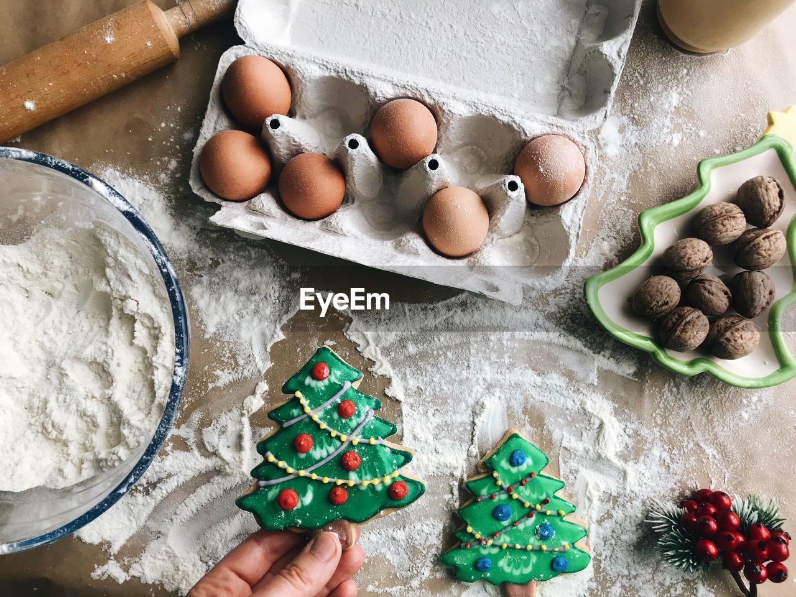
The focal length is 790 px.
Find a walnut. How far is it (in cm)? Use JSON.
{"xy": [686, 259], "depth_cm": 53.2}
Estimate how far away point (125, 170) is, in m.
0.566
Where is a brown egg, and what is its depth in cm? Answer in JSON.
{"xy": [255, 91], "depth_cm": 51.6}
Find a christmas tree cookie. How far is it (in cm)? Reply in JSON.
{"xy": [329, 454], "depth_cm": 50.1}
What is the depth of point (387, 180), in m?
0.552
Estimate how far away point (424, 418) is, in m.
0.563
